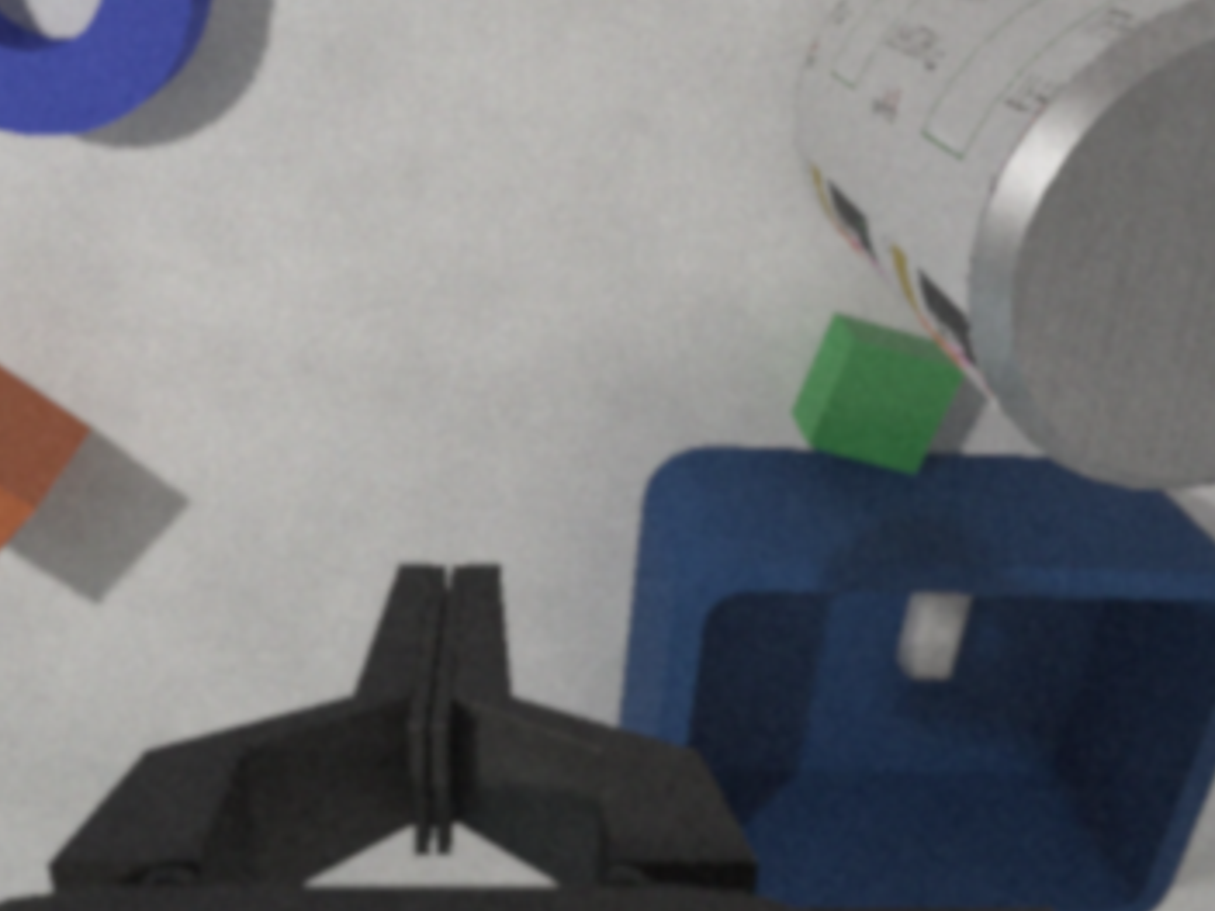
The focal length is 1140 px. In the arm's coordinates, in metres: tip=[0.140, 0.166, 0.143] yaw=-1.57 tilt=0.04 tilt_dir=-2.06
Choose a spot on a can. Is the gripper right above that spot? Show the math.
Can: at (1154, 188)
Where the gripper would land: (471, 265)
Error right in the image ≈ 0.092 m
Error up in the image ≈ 0.049 m
Image right, in the arm's axes = (cos(yaw), sin(yaw)) = (cos(-1.57), sin(-1.57)) = (0.001, -1.000)
Image up, in the arm's axes = (-sin(yaw), cos(yaw)) = (1.000, 0.001)
Move = error right × image right + error up × image up = 0.092 × (0.001, -1.000) + 0.049 × (1.000, 0.001) = (0.049, -0.092) m
Goal = tip + move = (0.140, 0.166) + (0.049, -0.092) = (0.189, 0.074) m
Distance to move = √(0.049² + (-0.092)²) = 0.104 m
Lined up (within 0.02 m)? 0.104 ≥ 0.02, so no
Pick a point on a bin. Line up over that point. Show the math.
Bin: at (1029, 701)
Where the gripper would land: (471, 265)
Error right in the image ≈ 0.157 m
Error up in the image ≈ -0.130 m
Image right, in the arm's axes = (cos(yaw), sin(yaw)) = (cos(-1.57), sin(-1.57)) = (0.001, -1.000)
Image up, in the arm's axes = (-sin(yaw), cos(yaw)) = (1.000, 0.001)
Move = error right × image right + error up × image up = 0.157 × (0.001, -1.000) + (-0.130) × (1.000, 0.001) = (-0.130, -0.157) m
Goal = tip + move = (0.140, 0.166) + (-0.130, -0.157) = (0.010, 0.009) m
Distance to move = √((-0.130)² + (-0.157)²) = 0.204 m
Lined up to begin with (within 0.02 m)? 0.204 ≥ 0.02, so no
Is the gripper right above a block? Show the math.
Block: at (874, 393)
Where the gripper would land: (471, 265)
Error right in the image ≈ 0.093 m
Error up in the image ≈ -0.025 m
Image right, in the arm's axes = (cos(yaw), sin(yaw)) = (cos(-1.57), sin(-1.57)) = (0.001, -1.000)
Image up, in the arm's axes = (-sin(yaw), cos(yaw)) = (1.000, 0.001)
Move = error right × image right + error up × image up = 0.093 × (0.001, -1.000) + (-0.025) × (1.000, 0.001) = (-0.025, -0.093) m
Goal = tip + move = (0.140, 0.166) + (-0.025, -0.093) = (0.115, 0.073) m
Distance to move = √((-0.025)² + (-0.093)²) = 0.096 m
Lined up (within 0.02 m)? 0.096 ≥ 0.02, so no
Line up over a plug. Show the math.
Plug: at (932, 635)
Where the gripper would land: (471, 265)
Error right in the image ≈ 0.120 m
Error up in the image ≈ -0.098 m
Image right, in the arm's axes = (cos(yaw), sin(yaw)) = (cos(-1.57), sin(-1.57)) = (0.001, -1.000)
Image up, in the arm's axes = (-sin(yaw), cos(yaw)) = (1.000, 0.001)
Move = error right × image right + error up × image up = 0.120 × (0.001, -1.000) + (-0.098) × (1.000, 0.001) = (-0.098, -0.120) m
Goal = tip + move = (0.140, 0.166) + (-0.098, -0.120) = (0.042, 0.046) m
Distance to move = √((-0.098)² + (-0.120)²) = 0.155 m
Lined up to begin with (within 0.02 m)? 0.155 ≥ 0.02, so no
